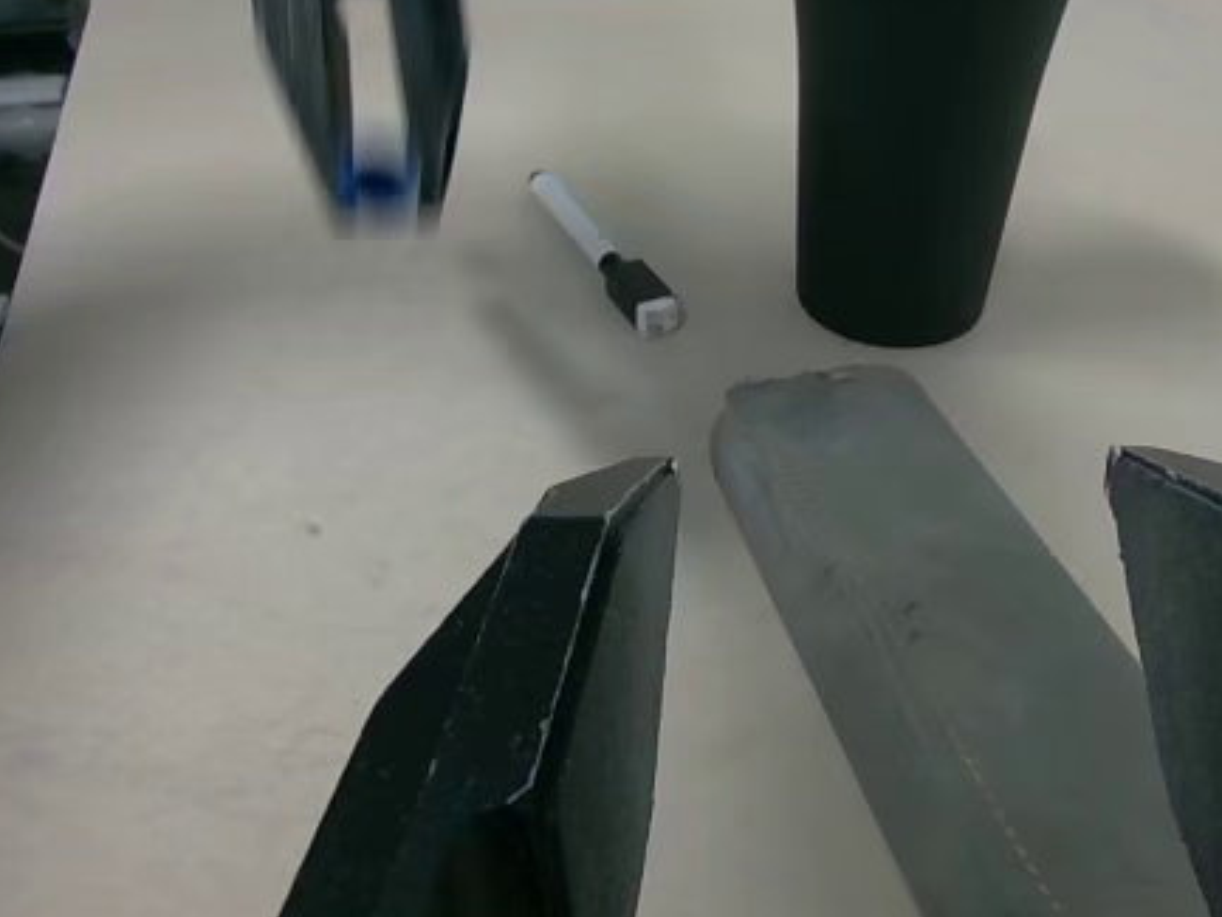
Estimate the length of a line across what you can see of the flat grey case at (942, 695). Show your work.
Actual size ≈ 5.3 cm
Edges: (841, 744), (1104, 620)
Size in pixels = √((1104 − 841)² + (744 − 620)²) = 291 px
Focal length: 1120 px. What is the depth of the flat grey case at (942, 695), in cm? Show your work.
Distance from the camera = focal length × actual size ÷ size in pixels = 1120 × 5.3 ÷ 291 = 20.4 cm
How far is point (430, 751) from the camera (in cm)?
6.4
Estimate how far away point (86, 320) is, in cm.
32.5
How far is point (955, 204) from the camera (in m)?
0.306
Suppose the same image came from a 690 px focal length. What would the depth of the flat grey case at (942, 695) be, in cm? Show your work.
Distance from the camera = focal length × actual size ÷ size in pixels = 690 × 5.3 ÷ 291 = 12.6 cm
